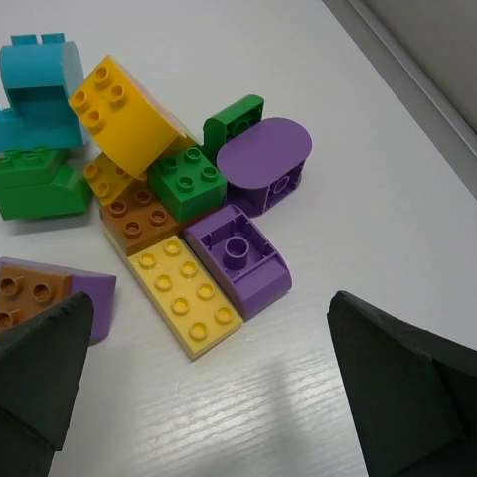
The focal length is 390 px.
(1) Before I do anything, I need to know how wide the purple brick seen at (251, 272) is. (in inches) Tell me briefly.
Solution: Roughly 1.4 inches.
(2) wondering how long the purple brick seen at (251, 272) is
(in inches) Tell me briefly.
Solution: I make the purple brick seen at (251, 272) about 2.3 inches.
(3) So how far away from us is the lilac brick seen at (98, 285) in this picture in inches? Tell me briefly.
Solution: I'd estimate 7.7 inches.
